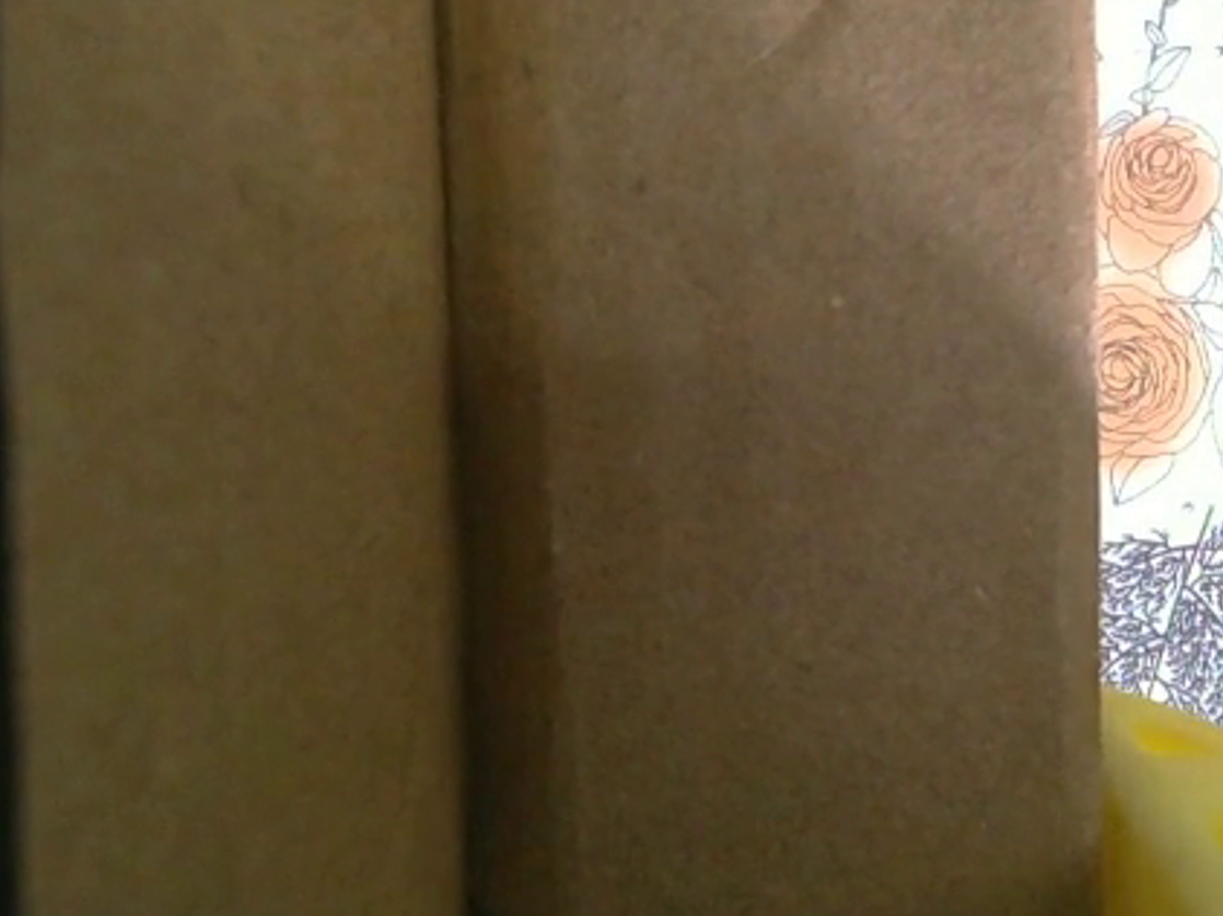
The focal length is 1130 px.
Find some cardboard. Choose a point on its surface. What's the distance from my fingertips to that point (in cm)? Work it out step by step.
Where the fingertips would meet: at (782, 748), depth ~ 9.4 cm
Cardboard: at (694, 363), depth ~ 6.4 cm
Forward = object depth - fingertip depth = 6.4 - 9.4 = -3.0 cm
Right of the fingertips ~ -0.6 cm
Down from the fingertips ~ -3.3 cm
Total distance = sqrt(forward**2 + right**2 + down**2) = sqrt((-3.0)**2 + (-0.6)**2 + (-3.3)**2) = 4.5 cm
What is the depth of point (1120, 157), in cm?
23.8
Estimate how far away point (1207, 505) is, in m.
0.238
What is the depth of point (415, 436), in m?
0.063
